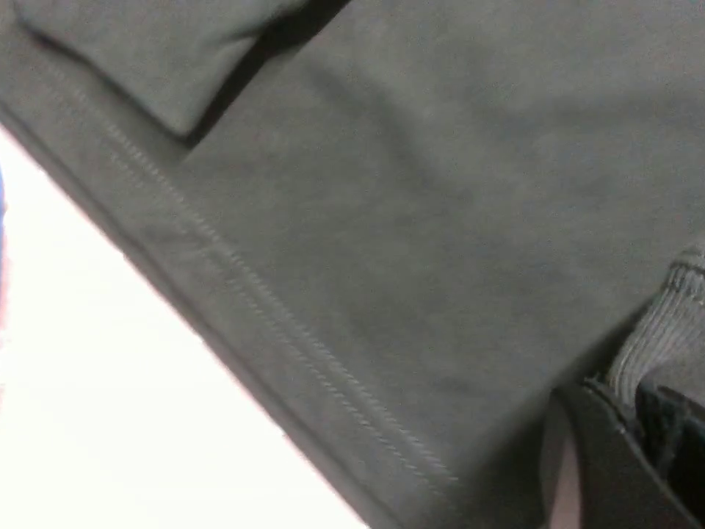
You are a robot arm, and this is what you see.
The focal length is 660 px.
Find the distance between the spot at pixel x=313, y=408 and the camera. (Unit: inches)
7.8

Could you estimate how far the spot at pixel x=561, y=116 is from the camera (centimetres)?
18.6

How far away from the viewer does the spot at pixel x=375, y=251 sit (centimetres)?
19.7

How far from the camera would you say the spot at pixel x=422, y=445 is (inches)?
7.5

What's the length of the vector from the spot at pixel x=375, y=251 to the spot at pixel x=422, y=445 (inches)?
2.3

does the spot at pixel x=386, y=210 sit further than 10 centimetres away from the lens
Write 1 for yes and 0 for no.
1

